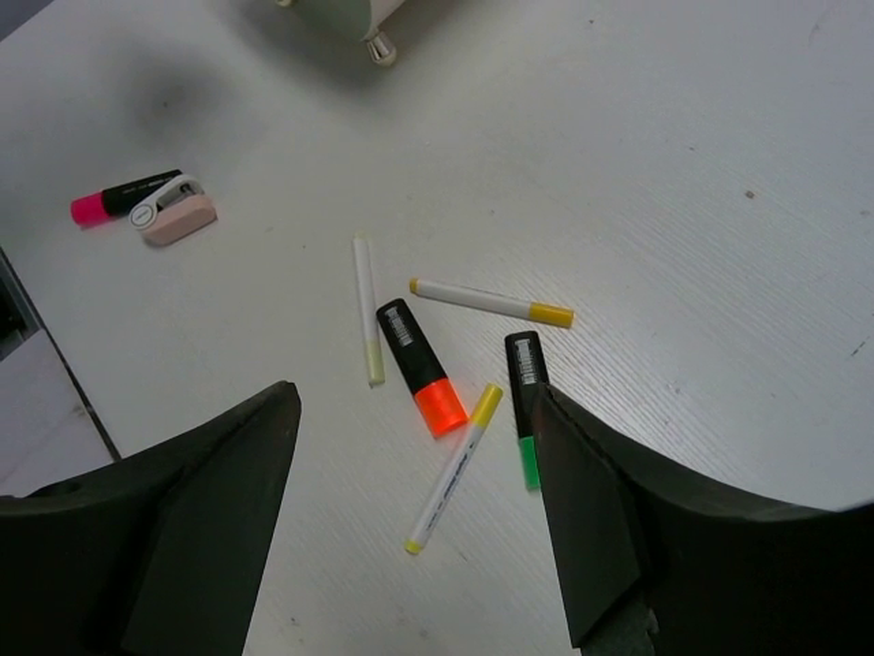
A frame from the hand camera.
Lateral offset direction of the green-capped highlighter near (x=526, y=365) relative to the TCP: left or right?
Relative to the end effector, the green-capped highlighter near (x=526, y=365) falls on the right.
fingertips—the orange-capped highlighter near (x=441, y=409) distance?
Distance from the fingertips to the orange-capped highlighter near (x=441, y=409): 21.7 centimetres.
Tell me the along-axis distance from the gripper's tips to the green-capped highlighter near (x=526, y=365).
Measured along the approach axis, the fingertips are short of the green-capped highlighter near (x=526, y=365) by 13.4 centimetres.
